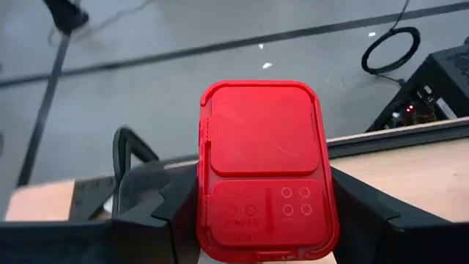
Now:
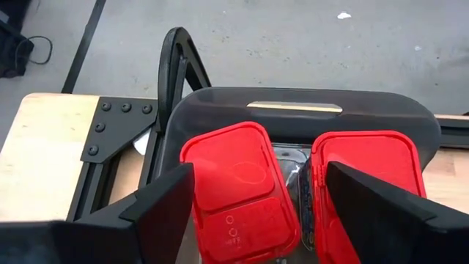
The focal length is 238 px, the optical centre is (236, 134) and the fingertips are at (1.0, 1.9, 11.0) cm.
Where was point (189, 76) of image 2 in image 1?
[135, 153]
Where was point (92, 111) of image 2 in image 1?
[71, 192]
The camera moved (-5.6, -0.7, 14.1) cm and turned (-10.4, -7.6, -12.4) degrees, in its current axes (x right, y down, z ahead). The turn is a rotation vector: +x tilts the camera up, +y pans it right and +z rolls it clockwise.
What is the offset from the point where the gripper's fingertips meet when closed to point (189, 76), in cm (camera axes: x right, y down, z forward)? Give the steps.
Same point in image 1: (135, 153)
Lens distortion: small
With the camera's turn undone = (135, 153) rotated by (10.4, 7.6, 12.4) degrees = (172, 92)
Disparity in x = 172 - 189 = -17 px
Pixels from centre = 172 - 236 = -64 px
Depth = (focal length · move right - pixels from centre · move ahead) / disparity = (238 · (-5.6) - (-64) · 14.1) / (-17) = (-1332.8 - (-902.4)) / (-17) = -430.4 / (-17) = 25.3 cm
Right of the camera = (x - centre x) · depth / focal length = (189 - 236) · 25.3 / 238 = -5.0 cm
Down from the camera = (y - centre y) · depth / focal length = (76 - 134) · 25.3 / 238 = -6.2 cm
From the fingertips = (right, down, depth) - fingertips = (-5.0, -6.2, 25.3) - (1.0, 1.9, 11.0) = (-6.0, -8.1, 14.3) cm
Is that point where the fingertips would close? no
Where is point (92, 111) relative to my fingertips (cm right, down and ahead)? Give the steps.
Same point in image 1: (71, 192)
Lens distortion: small, but the point shifts too little to triangulate reliably
Depth ≈ 24.0 cm
Right of the camera = (x - centre x) · depth / focal length = (92 - 236) · 24.0 / 238 = -14.5 cm
Down from the camera = (y - centre y) · depth / focal length = (111 - 134) · 24.0 / 238 = -2.3 cm
From the fingertips = (right, down, depth) - fingertips = (-14.5, -2.3, 24.0) - (1.0, 1.9, 11.0) = (-15.5, -4.2, 13.0) cm
Is that point where the fingertips would close? no
